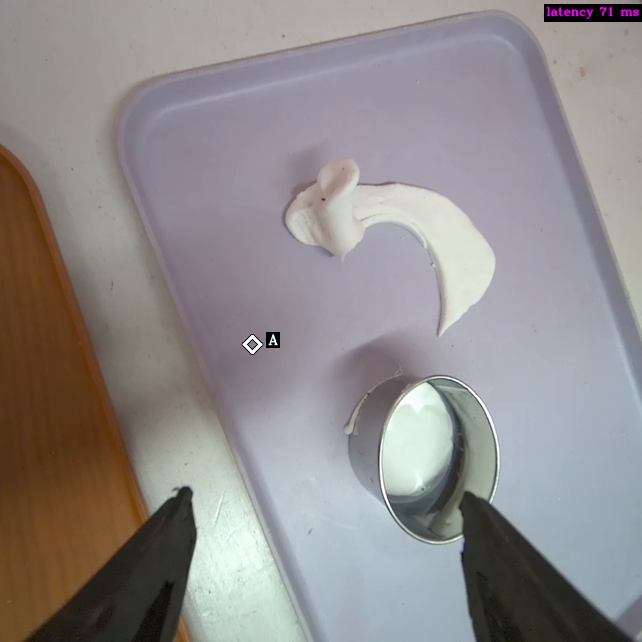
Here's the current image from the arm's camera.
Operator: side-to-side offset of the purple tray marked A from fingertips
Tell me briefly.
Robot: 3.5 cm to the left, roughly.
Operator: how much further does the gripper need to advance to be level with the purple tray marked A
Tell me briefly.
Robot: About 9.4 cm, forward only.
